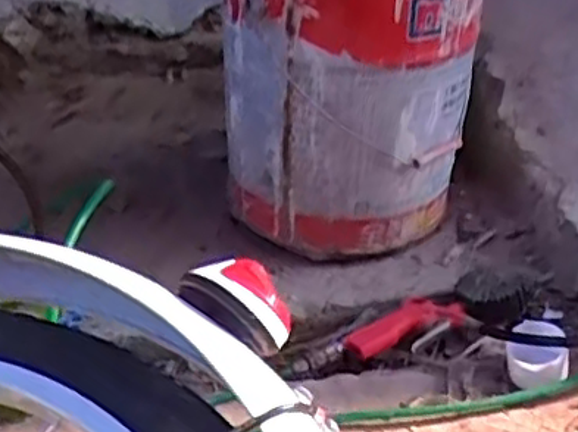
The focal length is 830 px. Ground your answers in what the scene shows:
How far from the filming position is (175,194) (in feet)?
3.405

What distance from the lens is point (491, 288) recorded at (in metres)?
0.833

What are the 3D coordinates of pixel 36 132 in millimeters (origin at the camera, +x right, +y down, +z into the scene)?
(-360, -119, 1214)

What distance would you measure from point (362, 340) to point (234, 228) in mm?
231

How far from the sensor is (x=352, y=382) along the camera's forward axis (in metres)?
0.807

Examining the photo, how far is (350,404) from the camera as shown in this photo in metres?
0.788

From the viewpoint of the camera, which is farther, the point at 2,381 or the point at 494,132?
the point at 494,132

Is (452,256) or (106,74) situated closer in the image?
(452,256)

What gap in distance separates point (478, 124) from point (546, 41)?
6.40 inches

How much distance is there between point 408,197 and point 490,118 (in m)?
0.192

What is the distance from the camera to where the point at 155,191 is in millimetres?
1055

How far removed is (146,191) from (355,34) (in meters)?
0.378

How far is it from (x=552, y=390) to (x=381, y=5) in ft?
1.297

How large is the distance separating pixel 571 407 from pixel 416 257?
24.8cm

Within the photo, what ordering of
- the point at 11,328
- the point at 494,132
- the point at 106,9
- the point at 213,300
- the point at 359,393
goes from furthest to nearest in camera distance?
the point at 106,9, the point at 494,132, the point at 359,393, the point at 11,328, the point at 213,300

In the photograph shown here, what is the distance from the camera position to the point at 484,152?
99.2 cm

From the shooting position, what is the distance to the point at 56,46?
125.3cm

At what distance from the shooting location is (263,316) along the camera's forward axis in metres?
0.400

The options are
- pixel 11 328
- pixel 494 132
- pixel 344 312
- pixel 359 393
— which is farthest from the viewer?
pixel 494 132

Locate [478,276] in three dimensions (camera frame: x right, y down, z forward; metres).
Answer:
(0.197, 0.064, 0.855)

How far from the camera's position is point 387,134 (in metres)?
0.820

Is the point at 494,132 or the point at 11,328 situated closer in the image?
the point at 11,328

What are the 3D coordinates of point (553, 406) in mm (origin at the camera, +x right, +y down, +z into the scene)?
(247, 178, 765)
